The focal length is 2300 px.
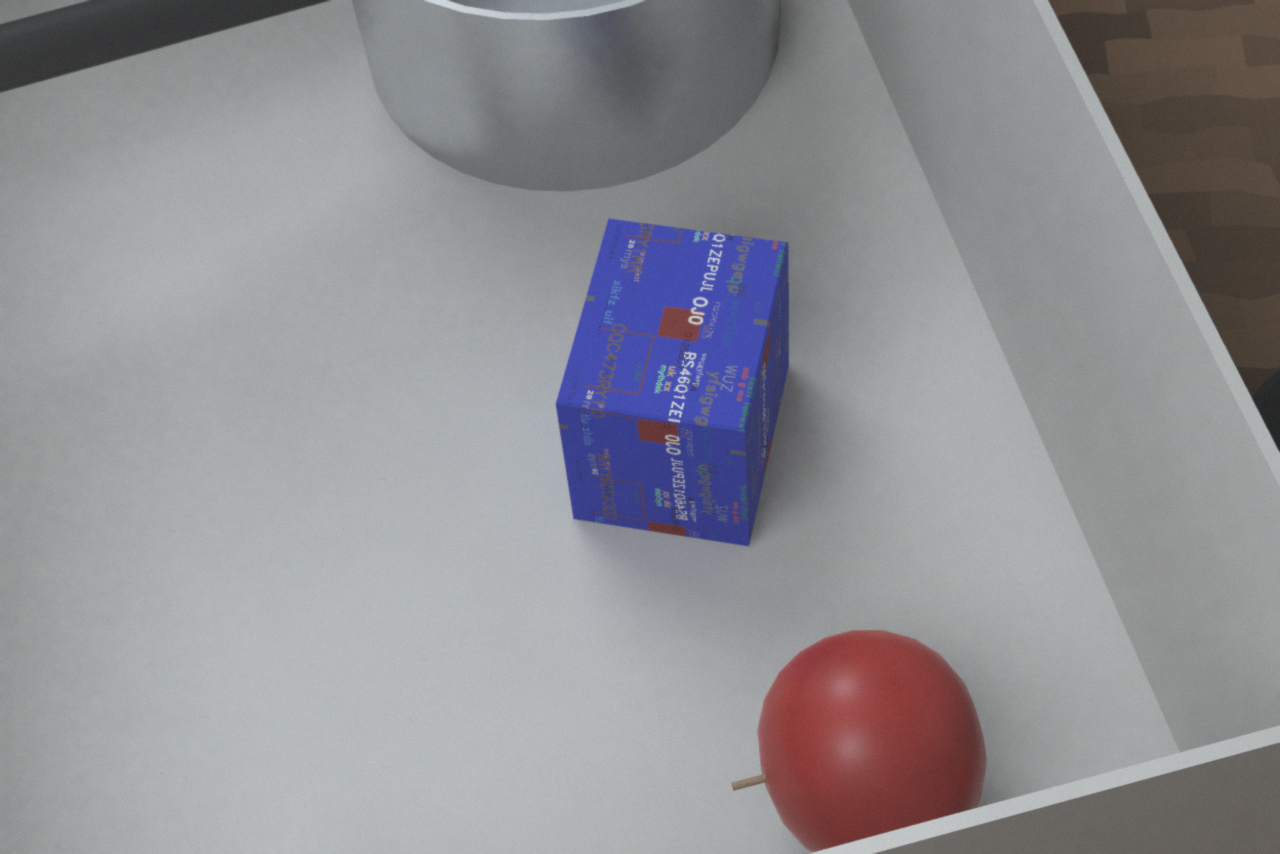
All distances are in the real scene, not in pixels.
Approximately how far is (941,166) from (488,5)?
0.671 feet

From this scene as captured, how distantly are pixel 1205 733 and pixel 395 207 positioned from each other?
1.190 ft

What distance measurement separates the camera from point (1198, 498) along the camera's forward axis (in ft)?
2.13

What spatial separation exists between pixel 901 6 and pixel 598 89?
116mm

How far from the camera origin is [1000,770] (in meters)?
0.73

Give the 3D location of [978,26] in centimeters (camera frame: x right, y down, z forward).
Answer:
(11.0, -13.0, 74.8)

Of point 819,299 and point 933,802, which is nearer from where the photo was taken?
point 933,802

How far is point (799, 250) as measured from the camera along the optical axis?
0.85 metres

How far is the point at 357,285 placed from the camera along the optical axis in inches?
33.55

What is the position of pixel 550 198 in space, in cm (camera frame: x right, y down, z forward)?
(-3.4, -8.7, 87.0)

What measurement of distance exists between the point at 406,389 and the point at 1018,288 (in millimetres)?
220

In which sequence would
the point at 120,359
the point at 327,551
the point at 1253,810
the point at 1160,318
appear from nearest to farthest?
the point at 1253,810 < the point at 1160,318 < the point at 327,551 < the point at 120,359

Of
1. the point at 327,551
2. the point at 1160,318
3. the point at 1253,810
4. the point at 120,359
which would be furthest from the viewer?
the point at 120,359

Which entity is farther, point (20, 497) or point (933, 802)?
point (20, 497)

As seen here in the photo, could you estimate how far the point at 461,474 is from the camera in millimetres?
803

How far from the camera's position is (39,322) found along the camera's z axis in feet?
2.79

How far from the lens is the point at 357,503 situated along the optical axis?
2.620 feet

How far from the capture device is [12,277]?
0.86 meters

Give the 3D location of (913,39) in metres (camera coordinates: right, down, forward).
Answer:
(0.099, -0.140, 0.833)

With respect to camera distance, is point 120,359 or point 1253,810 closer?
point 1253,810

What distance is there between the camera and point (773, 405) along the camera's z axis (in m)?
0.79

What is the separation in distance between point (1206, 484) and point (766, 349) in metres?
0.16

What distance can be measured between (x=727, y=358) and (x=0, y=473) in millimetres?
269
